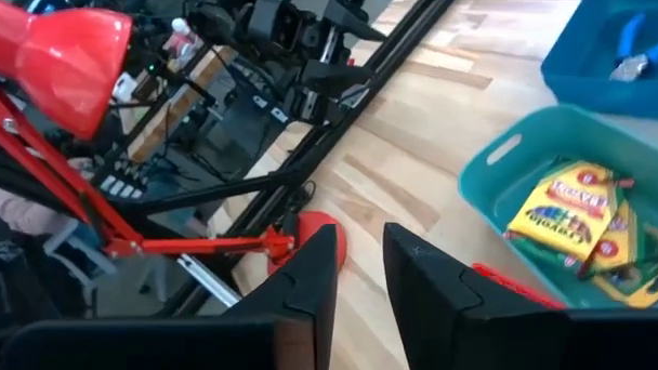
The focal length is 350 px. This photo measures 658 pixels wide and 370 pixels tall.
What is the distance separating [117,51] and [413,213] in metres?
0.40

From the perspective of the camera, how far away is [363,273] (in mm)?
509

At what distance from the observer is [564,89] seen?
16.31 inches

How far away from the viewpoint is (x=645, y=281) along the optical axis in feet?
1.02

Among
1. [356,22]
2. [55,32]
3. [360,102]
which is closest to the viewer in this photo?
[55,32]

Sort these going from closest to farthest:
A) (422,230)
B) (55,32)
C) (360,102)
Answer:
(55,32) → (422,230) → (360,102)

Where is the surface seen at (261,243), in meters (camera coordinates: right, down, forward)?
(-0.101, 0.088, 0.533)

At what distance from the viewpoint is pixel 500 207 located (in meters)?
0.43

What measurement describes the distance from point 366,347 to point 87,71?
42.3 centimetres

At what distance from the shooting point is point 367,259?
0.52 metres

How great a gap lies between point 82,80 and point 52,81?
0.079ft

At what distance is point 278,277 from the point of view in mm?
73

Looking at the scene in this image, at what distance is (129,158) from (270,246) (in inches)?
48.04

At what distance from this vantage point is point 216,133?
9.100 feet

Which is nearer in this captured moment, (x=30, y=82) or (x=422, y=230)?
(x=30, y=82)

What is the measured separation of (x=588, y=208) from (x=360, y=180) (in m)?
0.33

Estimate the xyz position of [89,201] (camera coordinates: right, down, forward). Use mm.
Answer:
(-285, 20, 421)

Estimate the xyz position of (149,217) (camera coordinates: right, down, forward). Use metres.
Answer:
(-0.287, 0.053, 0.569)

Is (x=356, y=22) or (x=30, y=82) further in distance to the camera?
(x=356, y=22)

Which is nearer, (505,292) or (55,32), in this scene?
(505,292)

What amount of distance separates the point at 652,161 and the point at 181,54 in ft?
5.64

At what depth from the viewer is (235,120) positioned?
268.3 centimetres

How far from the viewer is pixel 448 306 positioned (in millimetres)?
67
